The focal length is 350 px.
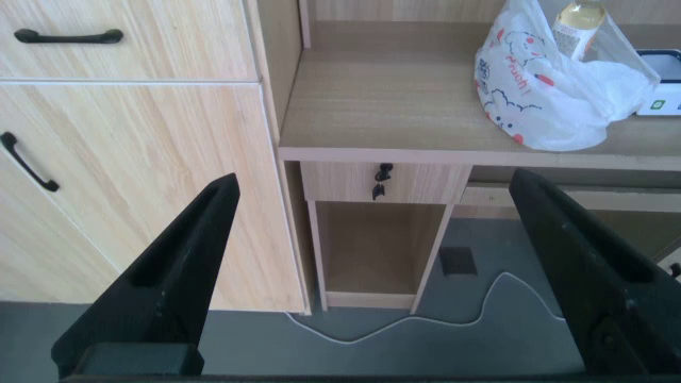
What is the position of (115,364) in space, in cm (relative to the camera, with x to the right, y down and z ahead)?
(-4.2, 3.0, 6.5)

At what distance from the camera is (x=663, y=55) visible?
62.3cm

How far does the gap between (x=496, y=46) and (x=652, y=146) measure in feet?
0.979

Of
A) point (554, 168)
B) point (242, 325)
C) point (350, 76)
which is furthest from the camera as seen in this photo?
point (242, 325)

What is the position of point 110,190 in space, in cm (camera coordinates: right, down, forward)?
(-42.8, -1.6, 65.1)

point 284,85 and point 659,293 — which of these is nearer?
point 659,293

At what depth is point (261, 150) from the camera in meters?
0.564

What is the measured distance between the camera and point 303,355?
1023 millimetres

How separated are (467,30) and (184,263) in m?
0.891

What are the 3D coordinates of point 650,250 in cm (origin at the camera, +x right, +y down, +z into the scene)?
(73.2, 12.0, 82.6)

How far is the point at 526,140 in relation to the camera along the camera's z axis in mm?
557

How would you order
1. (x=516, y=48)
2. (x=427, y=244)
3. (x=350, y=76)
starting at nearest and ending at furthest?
(x=516, y=48) < (x=350, y=76) < (x=427, y=244)

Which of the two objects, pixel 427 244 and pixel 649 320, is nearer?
pixel 649 320

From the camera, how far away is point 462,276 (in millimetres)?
1170

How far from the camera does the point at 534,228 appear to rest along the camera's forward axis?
0.114 meters

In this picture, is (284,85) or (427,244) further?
(427,244)

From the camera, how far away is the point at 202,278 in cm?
9.9

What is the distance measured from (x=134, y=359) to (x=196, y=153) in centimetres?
55.5

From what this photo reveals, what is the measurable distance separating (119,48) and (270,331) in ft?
2.834

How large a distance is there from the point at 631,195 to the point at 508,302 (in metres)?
0.587

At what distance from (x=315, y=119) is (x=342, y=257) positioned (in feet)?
1.912

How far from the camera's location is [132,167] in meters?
0.602

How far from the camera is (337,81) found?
26.75 inches
